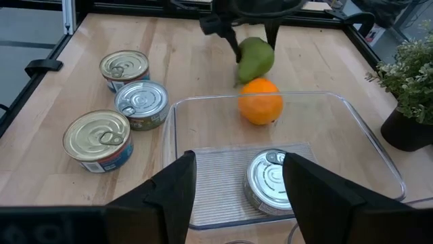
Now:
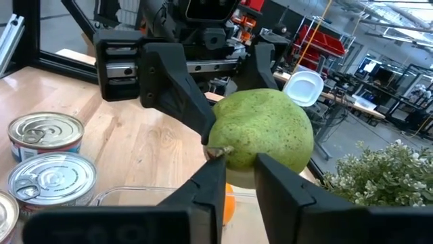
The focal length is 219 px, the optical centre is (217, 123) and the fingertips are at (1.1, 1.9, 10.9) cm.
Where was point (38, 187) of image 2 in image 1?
[133, 106]
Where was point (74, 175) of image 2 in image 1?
[152, 96]
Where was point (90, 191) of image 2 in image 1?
[166, 105]
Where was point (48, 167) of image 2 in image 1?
[134, 93]
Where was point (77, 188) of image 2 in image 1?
[157, 104]
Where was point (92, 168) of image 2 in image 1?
[163, 89]
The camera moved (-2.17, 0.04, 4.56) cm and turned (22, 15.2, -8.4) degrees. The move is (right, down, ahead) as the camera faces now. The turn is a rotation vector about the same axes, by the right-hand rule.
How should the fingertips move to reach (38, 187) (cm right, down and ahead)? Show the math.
Same point in image 1: (133, 106)
Lens distortion: small, but the shift is too small to rely on once the turn is undone
Depth by eye ~ 23.8 cm
Right of the camera ~ -19.7 cm
Down from the camera ~ 7.0 cm
Offset = (right, down, depth) - fingertips = (-19.7, 7.0, 23.8) - (1.1, 1.9, 10.9) = (-20.8, 5.1, 12.9) cm
Would closing now pinch that exact spot? no
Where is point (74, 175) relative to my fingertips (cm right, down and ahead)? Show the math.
Same point in image 1: (152, 96)
Lens distortion: small
Corrected for the turn = (152, 96) rotated by (-22, -15.2, 8.4) degrees = (78, 168)
Disparity in y = 168 - 175 = -7 px, too small to triangulate
Depth by eye ~ 26.7 cm
Right of the camera ~ -17.6 cm
Down from the camera ~ 6.4 cm
Offset = (right, down, depth) - fingertips = (-17.6, 6.4, 26.7) - (1.1, 1.9, 10.9) = (-18.7, 4.5, 15.8) cm
Would closing now pinch that exact spot? no
